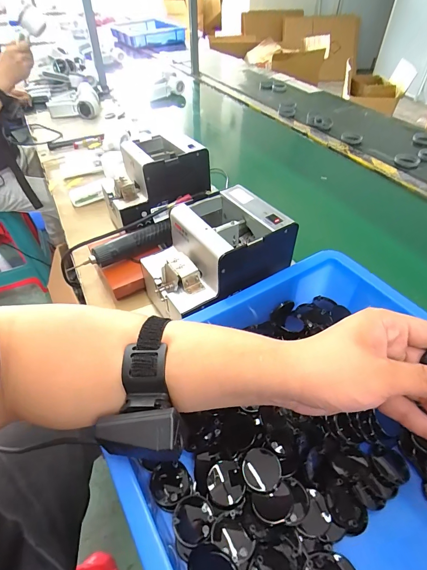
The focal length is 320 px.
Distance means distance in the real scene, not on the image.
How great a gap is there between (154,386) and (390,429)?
26.8cm

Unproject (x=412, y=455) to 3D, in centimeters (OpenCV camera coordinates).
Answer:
(20.9, 17.9, 33.5)

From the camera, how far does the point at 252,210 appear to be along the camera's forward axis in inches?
17.20

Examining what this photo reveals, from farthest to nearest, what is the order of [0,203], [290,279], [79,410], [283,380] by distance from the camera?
[0,203] > [290,279] > [79,410] > [283,380]

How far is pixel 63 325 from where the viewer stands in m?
0.28

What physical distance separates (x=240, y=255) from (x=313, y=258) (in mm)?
125

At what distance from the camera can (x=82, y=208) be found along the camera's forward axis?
719 mm

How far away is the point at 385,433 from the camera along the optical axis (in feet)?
1.13

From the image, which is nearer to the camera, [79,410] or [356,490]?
[79,410]

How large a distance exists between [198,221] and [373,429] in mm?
315

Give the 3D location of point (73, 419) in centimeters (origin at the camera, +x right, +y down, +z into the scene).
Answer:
(-11.9, 11.5, 27.2)

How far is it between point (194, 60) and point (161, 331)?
1.45m

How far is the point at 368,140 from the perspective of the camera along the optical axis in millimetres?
1127

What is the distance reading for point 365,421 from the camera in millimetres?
351

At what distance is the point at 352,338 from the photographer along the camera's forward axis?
0.24 m

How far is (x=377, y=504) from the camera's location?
0.30m

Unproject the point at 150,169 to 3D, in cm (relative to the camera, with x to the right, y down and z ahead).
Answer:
(-10.7, -19.4, 53.4)

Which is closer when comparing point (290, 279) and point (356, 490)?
point (356, 490)

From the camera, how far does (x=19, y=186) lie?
116.5 centimetres

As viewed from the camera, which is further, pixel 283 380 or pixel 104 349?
pixel 104 349

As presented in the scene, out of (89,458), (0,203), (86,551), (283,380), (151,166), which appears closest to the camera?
(283,380)

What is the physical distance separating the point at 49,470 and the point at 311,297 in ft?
1.58

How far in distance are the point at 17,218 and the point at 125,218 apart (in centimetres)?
97.8
